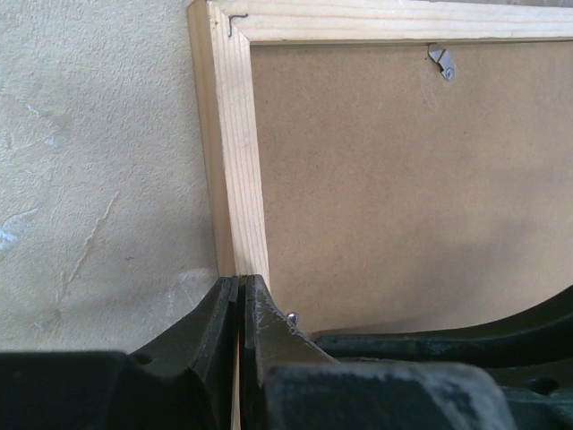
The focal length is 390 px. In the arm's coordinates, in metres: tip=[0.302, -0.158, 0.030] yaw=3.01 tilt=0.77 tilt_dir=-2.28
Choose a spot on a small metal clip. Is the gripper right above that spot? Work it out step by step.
Small metal clip: at (439, 54)
Where the gripper would land: (223, 269)
Error right in the image ≈ 0.115 m
Error up in the image ≈ 0.096 m
Image right, in the arm's axes = (cos(yaw), sin(yaw)) = (cos(3.01), sin(3.01)) = (-0.991, 0.131)
Image up, in the arm's axes = (-sin(yaw), cos(yaw)) = (-0.131, -0.991)
Move = error right × image right + error up × image up = 0.115 × (-0.991, 0.131) + 0.096 × (-0.131, -0.991) = (-0.127, -0.080) m
Goal = tip + move = (0.302, -0.158) + (-0.127, -0.080) = (0.175, -0.238) m
Length of the move = √((-0.127)² + (-0.080)²) = 0.150 m
Lined up (within 0.02 m)? 0.150 ≥ 0.02, so no
